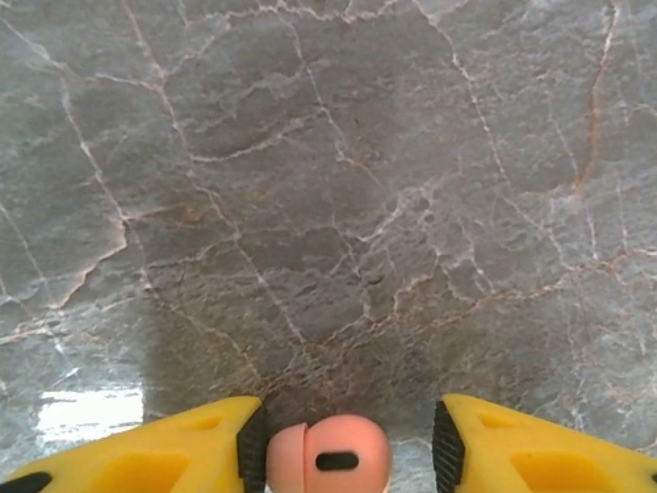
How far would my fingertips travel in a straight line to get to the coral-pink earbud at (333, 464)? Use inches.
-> 0.4 in
